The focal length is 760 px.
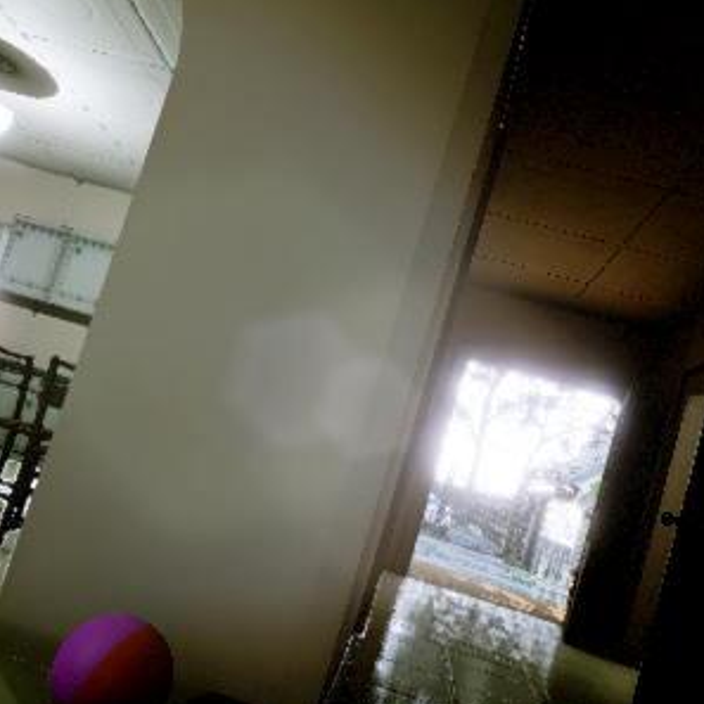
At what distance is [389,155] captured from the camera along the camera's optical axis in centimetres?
235

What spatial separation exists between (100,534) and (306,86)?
59.3 inches

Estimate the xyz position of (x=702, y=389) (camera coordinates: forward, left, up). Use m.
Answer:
(5.66, -2.60, -0.30)

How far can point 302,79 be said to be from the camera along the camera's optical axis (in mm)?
2416

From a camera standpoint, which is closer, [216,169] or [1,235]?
[216,169]

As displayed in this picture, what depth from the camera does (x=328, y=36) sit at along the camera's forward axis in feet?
7.98

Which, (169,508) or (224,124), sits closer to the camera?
(169,508)

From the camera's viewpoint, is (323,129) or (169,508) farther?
(323,129)

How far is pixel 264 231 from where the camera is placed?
2.34m

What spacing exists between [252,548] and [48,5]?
3.62m

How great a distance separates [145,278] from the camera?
234 cm

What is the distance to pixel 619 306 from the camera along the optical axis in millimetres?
6614

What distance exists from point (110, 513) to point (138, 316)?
1.97 feet

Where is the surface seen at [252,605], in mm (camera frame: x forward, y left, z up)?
(2142, 287, -736)

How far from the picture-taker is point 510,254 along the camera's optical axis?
613 cm

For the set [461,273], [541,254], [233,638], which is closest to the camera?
[233,638]

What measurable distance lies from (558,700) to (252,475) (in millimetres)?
2460

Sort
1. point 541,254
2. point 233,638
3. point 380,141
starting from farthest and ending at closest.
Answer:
point 541,254
point 380,141
point 233,638

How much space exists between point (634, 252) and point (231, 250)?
382 centimetres

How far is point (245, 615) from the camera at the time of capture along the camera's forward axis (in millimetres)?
2140

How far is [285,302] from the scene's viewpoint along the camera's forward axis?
2.29 m

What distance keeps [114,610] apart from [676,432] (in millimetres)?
4830

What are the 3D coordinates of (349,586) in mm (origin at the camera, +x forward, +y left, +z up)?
(2129, 7, -675)
